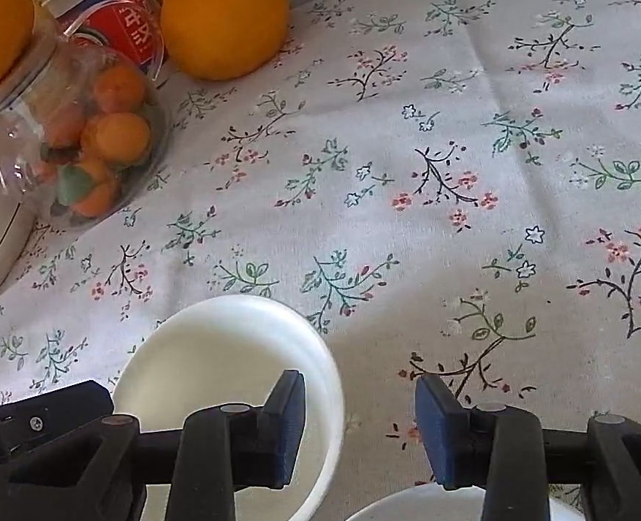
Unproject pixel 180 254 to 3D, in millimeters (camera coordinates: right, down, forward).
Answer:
(-84, -3, 320)

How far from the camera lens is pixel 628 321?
7.79 inches

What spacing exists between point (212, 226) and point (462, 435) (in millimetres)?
253

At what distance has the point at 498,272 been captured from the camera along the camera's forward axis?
0.24 meters

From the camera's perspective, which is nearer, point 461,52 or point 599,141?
point 599,141

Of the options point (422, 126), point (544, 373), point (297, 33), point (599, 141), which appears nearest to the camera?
point (544, 373)

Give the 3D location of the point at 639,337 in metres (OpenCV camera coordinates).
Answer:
(0.129, 0.032, 0.193)

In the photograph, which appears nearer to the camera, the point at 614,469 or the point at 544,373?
the point at 614,469

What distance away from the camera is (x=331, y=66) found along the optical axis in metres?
0.36

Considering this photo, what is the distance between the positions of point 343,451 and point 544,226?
0.448 feet

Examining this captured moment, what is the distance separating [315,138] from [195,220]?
3.55 inches

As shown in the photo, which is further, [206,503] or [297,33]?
[297,33]

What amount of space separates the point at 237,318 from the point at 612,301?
161 millimetres

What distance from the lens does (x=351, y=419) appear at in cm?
22.8

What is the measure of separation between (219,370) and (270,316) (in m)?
0.04

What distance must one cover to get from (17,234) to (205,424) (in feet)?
1.28

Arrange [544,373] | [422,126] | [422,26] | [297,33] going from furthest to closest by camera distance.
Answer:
[297,33]
[422,26]
[422,126]
[544,373]

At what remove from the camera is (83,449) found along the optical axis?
0.266 ft

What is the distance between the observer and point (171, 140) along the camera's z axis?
38.5 cm

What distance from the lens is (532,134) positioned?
26.5cm

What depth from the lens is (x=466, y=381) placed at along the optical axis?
21.6 centimetres

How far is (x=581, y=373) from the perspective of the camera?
0.20 m

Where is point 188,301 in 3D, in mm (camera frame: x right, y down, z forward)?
(-75, 23, 300)
